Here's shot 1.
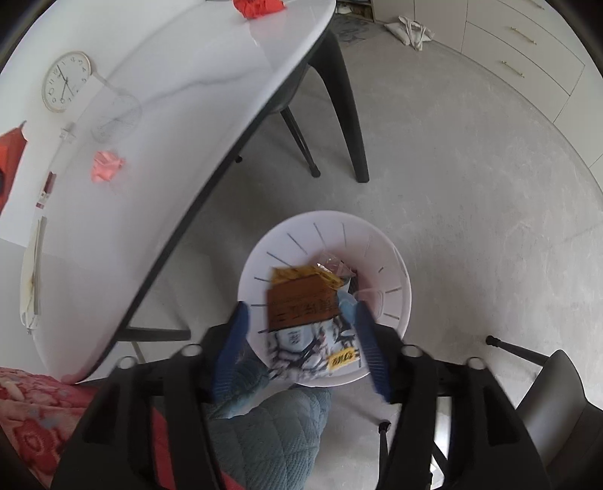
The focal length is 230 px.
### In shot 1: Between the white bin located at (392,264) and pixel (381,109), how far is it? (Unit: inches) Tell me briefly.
About 38.4in.

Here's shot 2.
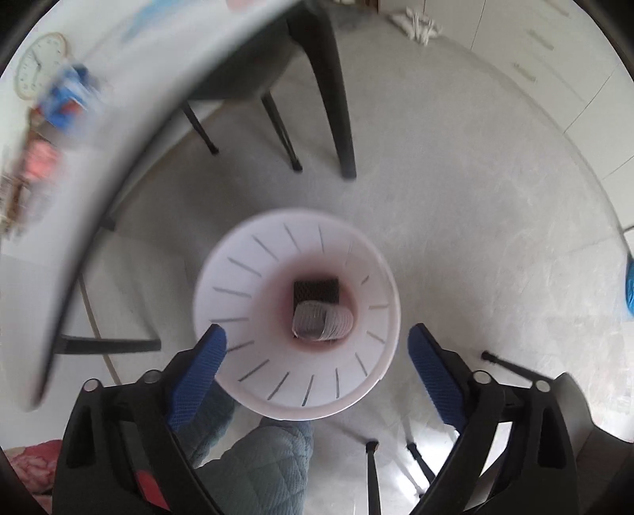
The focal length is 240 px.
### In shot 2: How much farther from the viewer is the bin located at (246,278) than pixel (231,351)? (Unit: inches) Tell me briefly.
2.1in behind.

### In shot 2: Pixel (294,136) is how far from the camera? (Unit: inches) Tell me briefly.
Looks like 36.2in.

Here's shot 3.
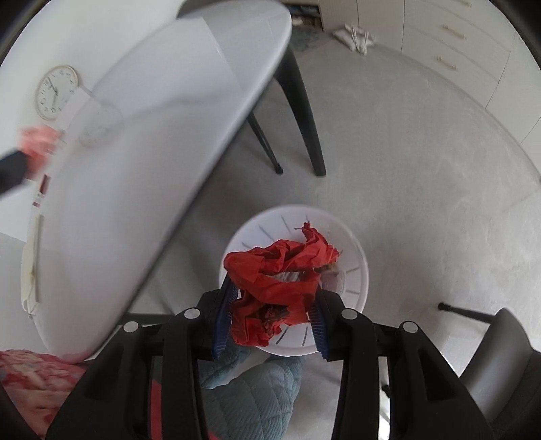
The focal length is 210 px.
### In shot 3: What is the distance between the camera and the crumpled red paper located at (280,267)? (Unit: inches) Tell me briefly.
I'd estimate 3.9in.

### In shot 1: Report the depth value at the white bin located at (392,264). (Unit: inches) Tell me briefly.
Maybe 12.8in.

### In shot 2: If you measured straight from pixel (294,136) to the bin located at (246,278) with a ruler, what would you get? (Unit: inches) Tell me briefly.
About 30.5in.

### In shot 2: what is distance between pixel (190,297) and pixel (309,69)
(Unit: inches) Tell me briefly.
Close to 49.3in.

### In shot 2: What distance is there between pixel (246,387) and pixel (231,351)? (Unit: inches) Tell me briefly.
Close to 2.5in.

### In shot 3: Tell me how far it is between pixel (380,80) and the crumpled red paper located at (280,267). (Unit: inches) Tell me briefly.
It comes to 58.6in.

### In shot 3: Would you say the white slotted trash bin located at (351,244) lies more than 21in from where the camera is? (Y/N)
N

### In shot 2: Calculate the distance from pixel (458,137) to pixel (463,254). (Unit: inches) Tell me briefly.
It comes to 20.7in.

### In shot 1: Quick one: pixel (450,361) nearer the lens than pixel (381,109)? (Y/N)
Y

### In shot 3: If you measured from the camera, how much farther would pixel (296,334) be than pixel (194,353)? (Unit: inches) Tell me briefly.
It's 12.1in deeper.

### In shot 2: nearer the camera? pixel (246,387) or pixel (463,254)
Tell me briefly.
Pixel (246,387), by the look of it.

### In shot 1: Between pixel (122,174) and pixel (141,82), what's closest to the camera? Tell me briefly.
Looks like pixel (122,174).

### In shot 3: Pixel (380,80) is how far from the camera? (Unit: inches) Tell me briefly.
The depth is 38.8in.

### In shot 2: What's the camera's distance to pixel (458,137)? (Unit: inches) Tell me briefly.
Looks like 32.7in.

